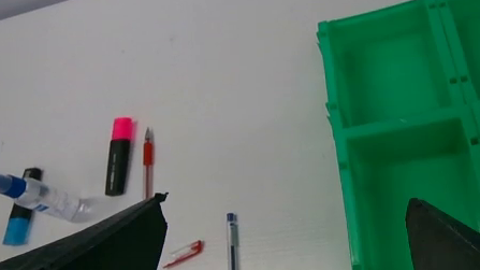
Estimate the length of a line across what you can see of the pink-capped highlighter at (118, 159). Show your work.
Real span ≈ 10.4 cm
Opposite edges: (114, 195), (123, 118)
Span in the image = sqrt((123 - 114)^2 + (195 - 118)^2) = 78 px
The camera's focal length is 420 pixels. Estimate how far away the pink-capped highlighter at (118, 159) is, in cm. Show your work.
Depth = focal length * real span / span in the image = 420 * 10.4 / 78 = 56.0 cm
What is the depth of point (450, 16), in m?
0.41
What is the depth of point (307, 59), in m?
0.53
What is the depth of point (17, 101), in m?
0.65
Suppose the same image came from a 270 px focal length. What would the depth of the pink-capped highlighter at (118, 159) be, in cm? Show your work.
Depth = focal length * real span / span in the image = 270 * 10.4 / 78 = 36.0 cm
